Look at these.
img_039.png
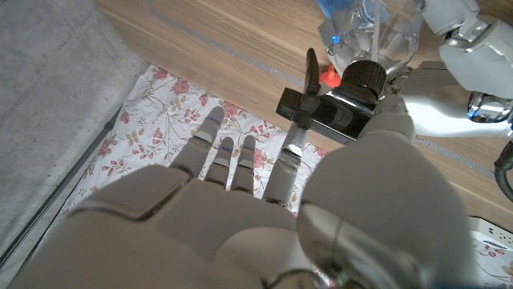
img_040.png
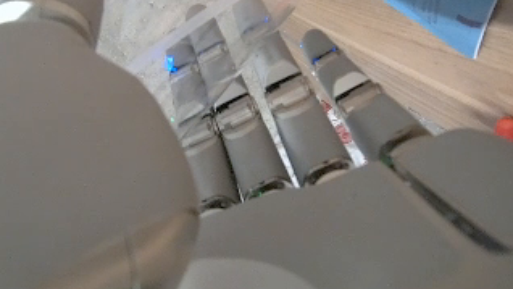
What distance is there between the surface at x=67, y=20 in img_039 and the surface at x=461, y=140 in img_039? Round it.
95 cm
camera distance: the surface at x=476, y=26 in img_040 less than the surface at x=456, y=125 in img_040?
Yes
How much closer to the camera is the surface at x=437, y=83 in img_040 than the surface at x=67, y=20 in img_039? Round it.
20 cm
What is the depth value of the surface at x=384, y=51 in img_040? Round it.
29 cm
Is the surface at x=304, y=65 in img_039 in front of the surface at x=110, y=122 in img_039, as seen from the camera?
Yes
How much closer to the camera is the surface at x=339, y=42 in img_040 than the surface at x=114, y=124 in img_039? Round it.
27 cm
